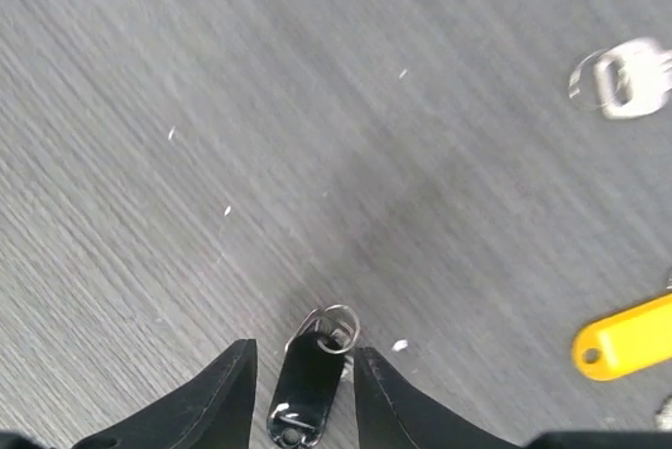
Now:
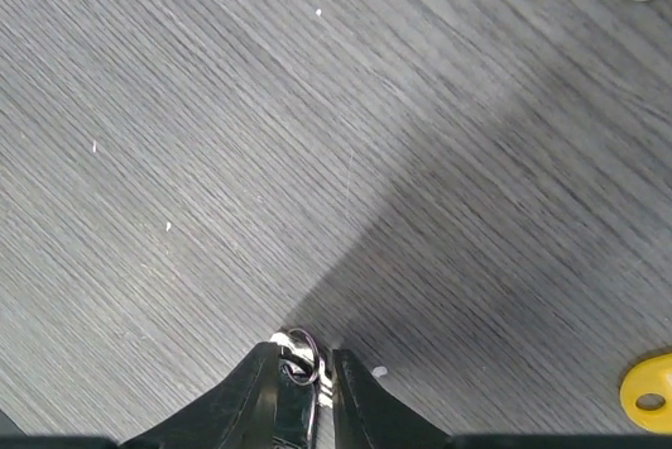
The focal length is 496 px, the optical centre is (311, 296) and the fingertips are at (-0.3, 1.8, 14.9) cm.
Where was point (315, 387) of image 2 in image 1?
[340, 362]
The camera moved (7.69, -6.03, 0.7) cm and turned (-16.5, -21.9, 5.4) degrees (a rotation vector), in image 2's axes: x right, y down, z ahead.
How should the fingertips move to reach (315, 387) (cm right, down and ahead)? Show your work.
Match in image 1: (340, 362)
Lens distortion: small
With the camera's turn undone = (340, 362) rotated by (16.5, 21.9, -5.4) degrees = (546, 203)
Shift in x = 546 − 315 = 231 px
Pixels from centre = 546 − 311 = 235 px
Depth = (focal length × move right − pixels from centre × move ahead) ÷ shift = (496 × 7.69 − 235 × 0.7) ÷ 231 = (3814.24 − 164.5) ÷ 231 = 3649.74 ÷ 231 = 15.8 cm
Right of the camera = (x − centre x) × depth ÷ focal length = (315 − 311) × 15.8 ÷ 496 = 0.1 cm
Down from the camera = (y − centre y) × depth ÷ focal length = (387 − 296) × 15.8 ÷ 496 = 2.9 cm
From the fingertips = (right, down, depth) − fingertips = (0.1, 2.9, 15.8) − (-0.3, 1.8, 14.9) = (0.4, 1.1, 0.9) cm
Would closing now pinch that exact spot? maybe
